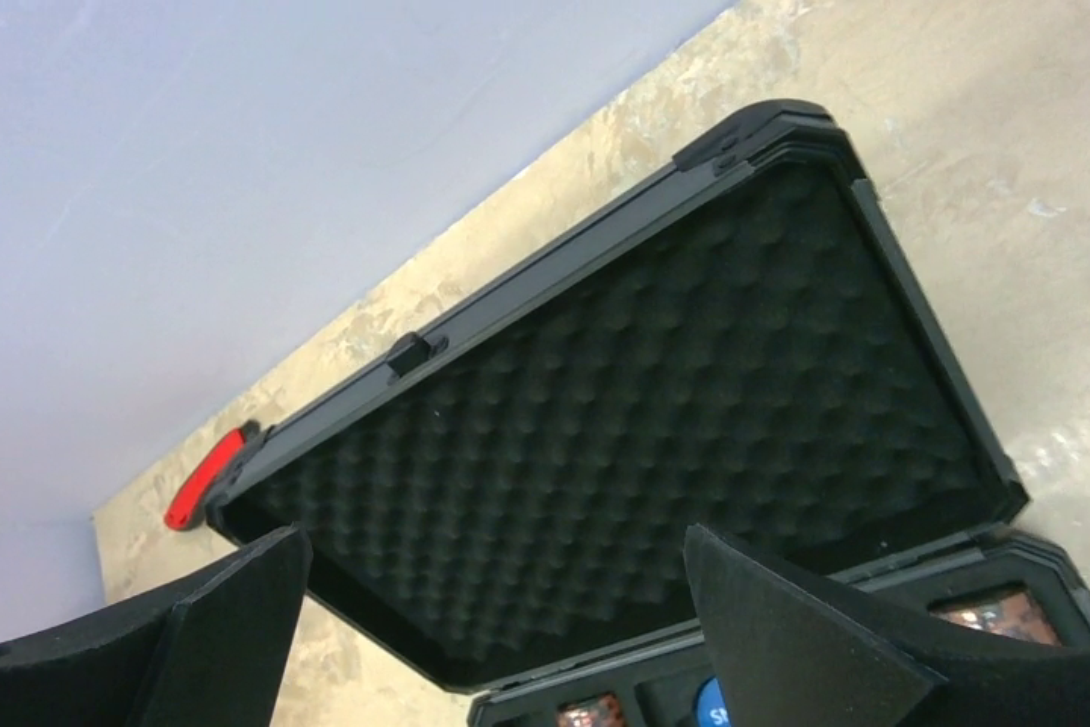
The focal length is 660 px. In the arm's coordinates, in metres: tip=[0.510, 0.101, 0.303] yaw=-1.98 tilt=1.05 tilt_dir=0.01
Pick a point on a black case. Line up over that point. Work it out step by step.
Black case: pixel (697, 371)
Where the gripper would land: (748, 507)
Gap right in the image ≈ -0.001 m
Gap up in the image ≈ 0.057 m
Image right, in the arm's axes = (cos(yaw), sin(yaw)) = (cos(-1.98), sin(-1.98)) = (-0.398, -0.917)
Image up, in the arm's axes = (-sin(yaw), cos(yaw)) = (0.917, -0.398)
Move = gap right · image right + gap up · image up = -0.001 · (-0.398, -0.917) + 0.057 · (0.917, -0.398) = (0.053, -0.022) m
Goal = tip + move = (0.510, 0.101) + (0.053, -0.022) = (0.563, 0.079) m
Distance to move = √(0.053² + (-0.022)²) = 0.057 m
Already lined up (within 0.02 m)? 0.057 ≥ 0.02, so no
